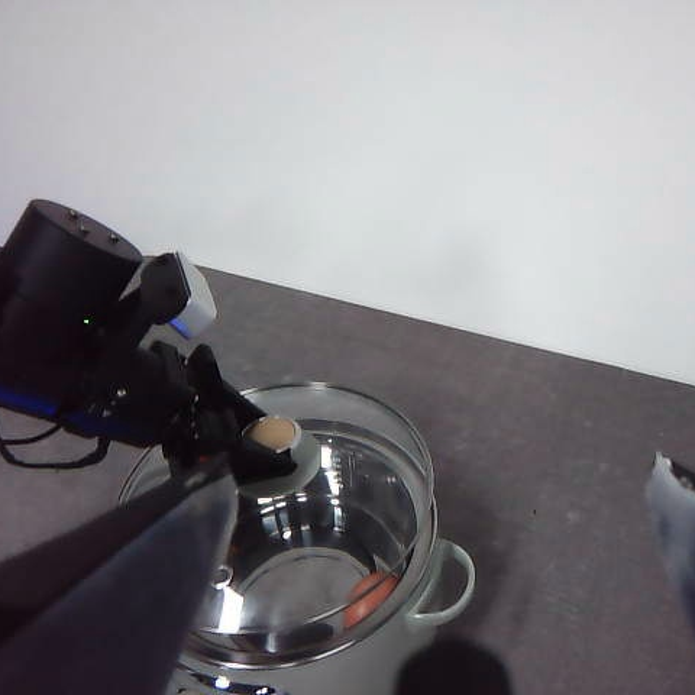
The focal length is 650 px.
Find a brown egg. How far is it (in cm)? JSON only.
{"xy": [384, 592], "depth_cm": 51.6}
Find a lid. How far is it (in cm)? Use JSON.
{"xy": [326, 556], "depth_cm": 61.1}
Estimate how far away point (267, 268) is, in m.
1.053
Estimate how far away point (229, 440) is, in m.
0.430
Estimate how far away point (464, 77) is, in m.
0.770
